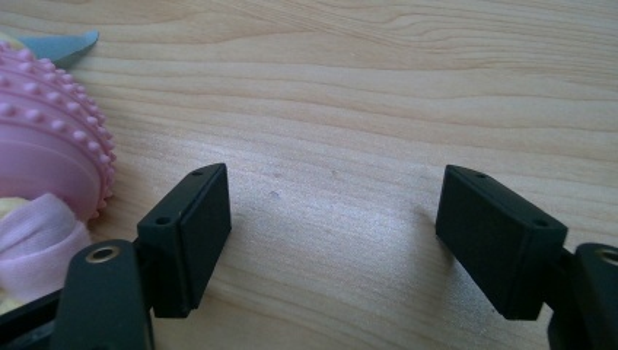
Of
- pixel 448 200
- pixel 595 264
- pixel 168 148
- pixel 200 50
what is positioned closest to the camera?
pixel 595 264

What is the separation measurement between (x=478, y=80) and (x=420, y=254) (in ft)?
0.272

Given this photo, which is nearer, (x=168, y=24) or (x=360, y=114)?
(x=360, y=114)

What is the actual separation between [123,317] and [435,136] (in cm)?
11.2

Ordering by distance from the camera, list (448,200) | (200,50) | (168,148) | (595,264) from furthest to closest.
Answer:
1. (200,50)
2. (168,148)
3. (448,200)
4. (595,264)

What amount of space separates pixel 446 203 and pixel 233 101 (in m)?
0.088

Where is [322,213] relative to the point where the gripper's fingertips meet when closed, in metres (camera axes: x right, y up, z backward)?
(-0.004, -0.006, 0.007)

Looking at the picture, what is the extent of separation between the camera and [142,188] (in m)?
0.110

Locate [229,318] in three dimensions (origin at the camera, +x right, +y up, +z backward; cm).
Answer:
(-2.3, -4.1, -9.0)

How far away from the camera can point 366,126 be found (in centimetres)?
12.3

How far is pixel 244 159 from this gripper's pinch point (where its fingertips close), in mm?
34

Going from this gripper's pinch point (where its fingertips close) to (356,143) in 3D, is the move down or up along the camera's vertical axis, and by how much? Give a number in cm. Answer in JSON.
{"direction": "up", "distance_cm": 1.8}

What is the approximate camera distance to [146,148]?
0.118 metres

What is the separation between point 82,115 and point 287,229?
65 millimetres

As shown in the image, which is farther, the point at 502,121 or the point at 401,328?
the point at 502,121

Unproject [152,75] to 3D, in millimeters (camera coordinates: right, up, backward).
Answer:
(-67, 43, -136)

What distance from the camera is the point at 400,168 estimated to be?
11.4 cm

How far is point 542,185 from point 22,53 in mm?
160

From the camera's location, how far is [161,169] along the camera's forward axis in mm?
113

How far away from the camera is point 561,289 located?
0.202 ft

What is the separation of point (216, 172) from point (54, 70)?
0.054 metres

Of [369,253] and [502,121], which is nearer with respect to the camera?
[369,253]

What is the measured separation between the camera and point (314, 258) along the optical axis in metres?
0.098

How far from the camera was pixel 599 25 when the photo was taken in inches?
5.97

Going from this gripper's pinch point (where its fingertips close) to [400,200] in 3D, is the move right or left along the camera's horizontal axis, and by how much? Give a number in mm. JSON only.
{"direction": "right", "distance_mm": 22}

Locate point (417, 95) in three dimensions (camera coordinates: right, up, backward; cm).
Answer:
(4.5, 3.3, -13.0)

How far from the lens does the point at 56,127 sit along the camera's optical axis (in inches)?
2.89
